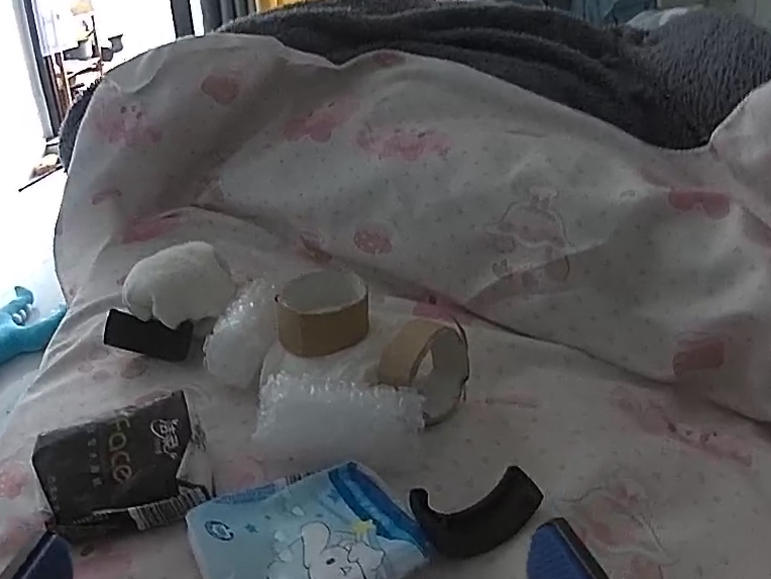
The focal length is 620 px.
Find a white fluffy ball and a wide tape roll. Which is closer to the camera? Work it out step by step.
White fluffy ball: pixel (180, 280), depth ≈ 31.6 cm
Wide tape roll: pixel (323, 310), depth ≈ 27.3 cm
Depths: 27.3 < 31.6
Closer: wide tape roll
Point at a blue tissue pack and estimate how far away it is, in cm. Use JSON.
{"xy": [311, 554], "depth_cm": 20.6}
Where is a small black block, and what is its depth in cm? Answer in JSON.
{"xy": [146, 333], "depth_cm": 33.4}
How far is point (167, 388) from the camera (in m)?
0.313
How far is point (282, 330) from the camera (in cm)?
28.6
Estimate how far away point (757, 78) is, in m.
0.248
